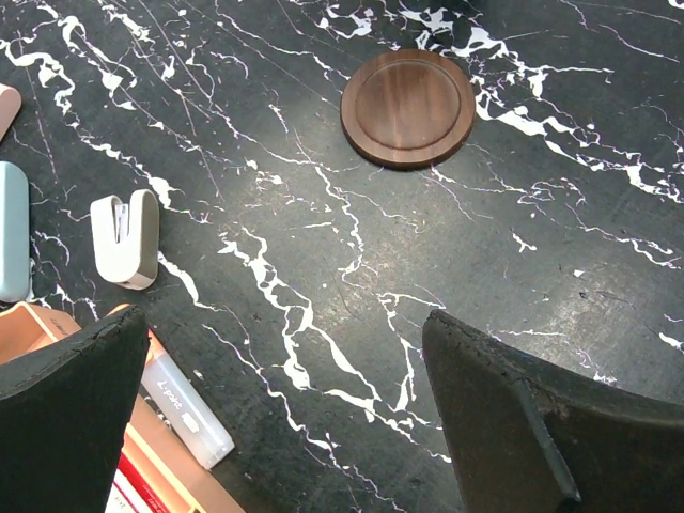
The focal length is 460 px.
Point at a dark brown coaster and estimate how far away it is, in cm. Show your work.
Location: (407, 102)
Endpoints: (341, 109), (475, 109)
Size in pixels = 475 - 341 = 134 px
Real size ≈ 8.8 cm
Depth = focal length × real size / size in pixels = 460 × 8.8 / 134 = 30.2 cm
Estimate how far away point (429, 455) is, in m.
0.261
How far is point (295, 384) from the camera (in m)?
0.283
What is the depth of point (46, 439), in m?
0.085
